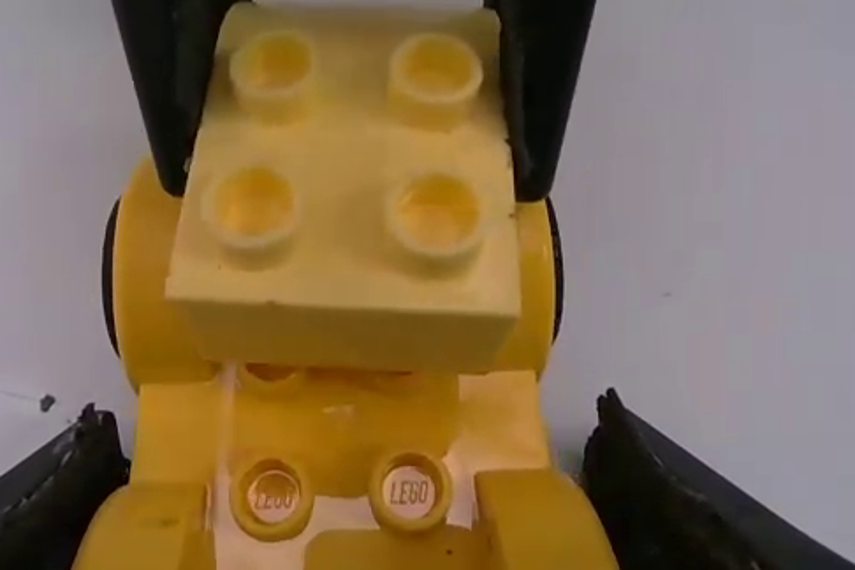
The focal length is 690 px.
To line the hand up with the yellow car, how far left or right, and how far up or down? A rough figure will do. Reply in plain English.
=> Move the gripper 0 cm left and 1 cm up.
vertical offset, wrist-cam image, gripper line to the pale block
A rough figure will do. Reply in plain English.
=> Roughly 4 cm up.
